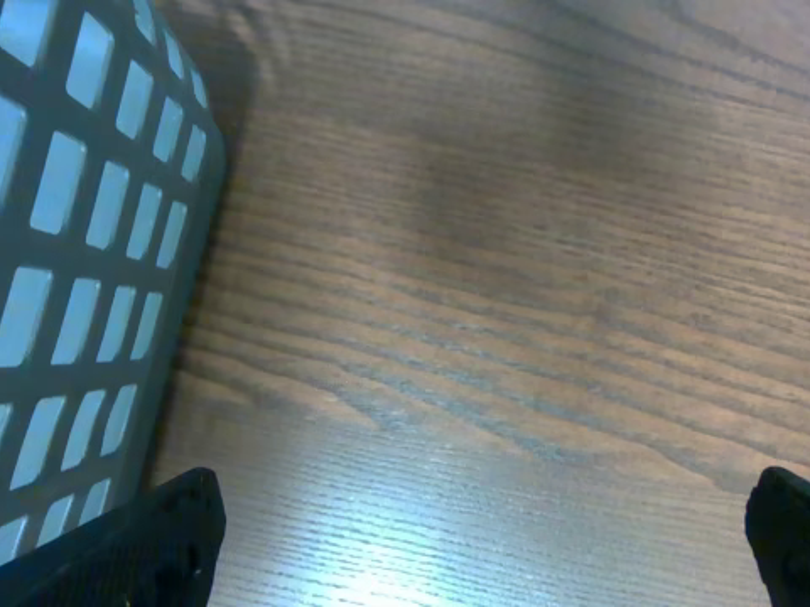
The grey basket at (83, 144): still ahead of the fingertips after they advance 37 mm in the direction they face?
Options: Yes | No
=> Yes
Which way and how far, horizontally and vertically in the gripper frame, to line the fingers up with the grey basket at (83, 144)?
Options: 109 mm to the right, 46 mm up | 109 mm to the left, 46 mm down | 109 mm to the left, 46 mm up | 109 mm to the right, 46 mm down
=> 109 mm to the left, 46 mm up
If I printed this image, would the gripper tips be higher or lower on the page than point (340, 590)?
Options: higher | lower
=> higher
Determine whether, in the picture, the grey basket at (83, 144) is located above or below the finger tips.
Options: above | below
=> above
